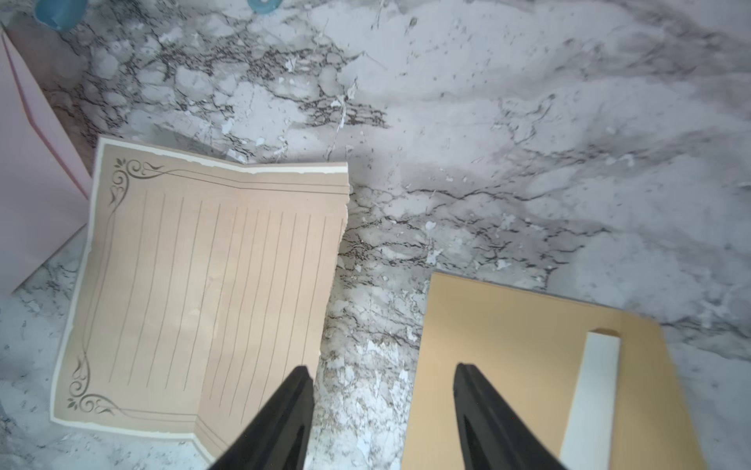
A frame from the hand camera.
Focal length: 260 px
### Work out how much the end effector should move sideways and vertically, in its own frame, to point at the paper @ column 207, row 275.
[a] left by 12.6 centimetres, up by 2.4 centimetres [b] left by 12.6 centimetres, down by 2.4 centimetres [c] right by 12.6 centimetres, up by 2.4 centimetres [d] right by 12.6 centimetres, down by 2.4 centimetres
b

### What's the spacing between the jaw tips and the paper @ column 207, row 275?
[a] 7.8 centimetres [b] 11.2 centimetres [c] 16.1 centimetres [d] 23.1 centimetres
c

